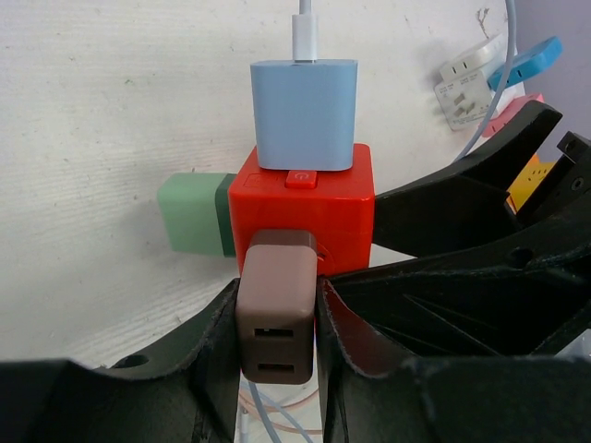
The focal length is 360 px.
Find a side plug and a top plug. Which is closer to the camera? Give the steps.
Side plug: at (276, 318), depth ≈ 11.4 cm
Top plug: at (304, 113), depth ≈ 13.6 cm
Compare the depths: 11.4 < 13.6
Closer: side plug
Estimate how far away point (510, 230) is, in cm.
18.1
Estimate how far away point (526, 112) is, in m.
0.177
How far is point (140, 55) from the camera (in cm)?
24.2
